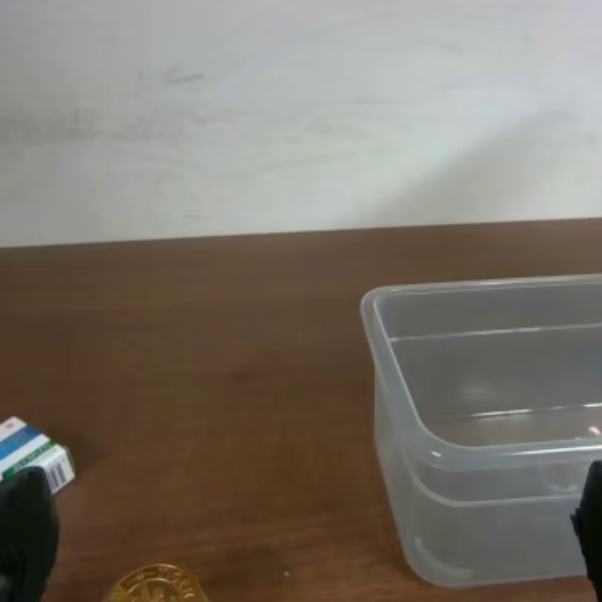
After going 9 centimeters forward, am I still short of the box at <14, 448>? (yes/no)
yes

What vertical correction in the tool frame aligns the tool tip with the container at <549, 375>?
down: 12.3 centimeters

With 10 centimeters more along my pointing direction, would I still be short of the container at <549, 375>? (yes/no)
yes

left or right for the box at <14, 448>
left

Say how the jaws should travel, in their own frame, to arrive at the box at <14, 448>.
left: 17.2 centimeters; down: 13.4 centimeters; forward: 16.3 centimeters

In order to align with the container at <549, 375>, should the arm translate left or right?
right

